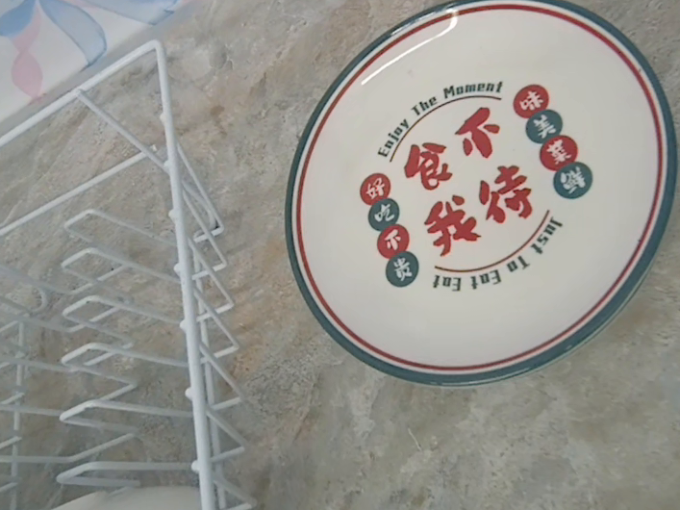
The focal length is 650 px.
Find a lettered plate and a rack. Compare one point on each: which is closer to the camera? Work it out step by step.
Lettered plate: pixel (479, 201), depth ≈ 32.9 cm
Rack: pixel (30, 285), depth ≈ 46.9 cm
Depths: 32.9 < 46.9
Closer to the camera: lettered plate
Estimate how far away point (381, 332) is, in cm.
31.6
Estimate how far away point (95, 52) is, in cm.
58.3
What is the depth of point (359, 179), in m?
0.366
